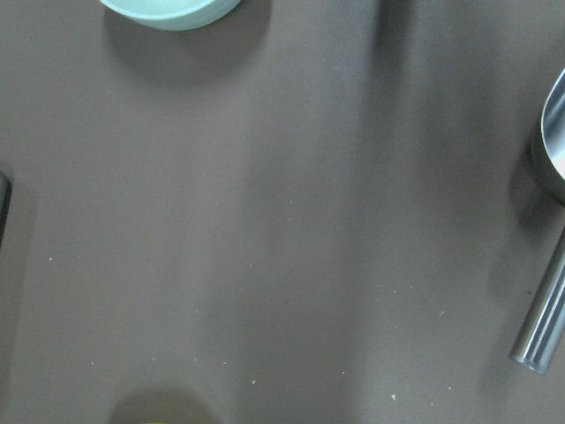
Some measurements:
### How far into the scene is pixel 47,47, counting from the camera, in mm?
332 millimetres

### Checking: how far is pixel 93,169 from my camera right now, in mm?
320 millimetres

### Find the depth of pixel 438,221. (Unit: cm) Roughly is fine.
28 centimetres

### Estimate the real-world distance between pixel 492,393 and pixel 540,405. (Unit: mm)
30 millimetres

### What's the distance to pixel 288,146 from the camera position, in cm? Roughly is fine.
30 centimetres

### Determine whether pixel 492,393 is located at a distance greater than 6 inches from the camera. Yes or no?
yes

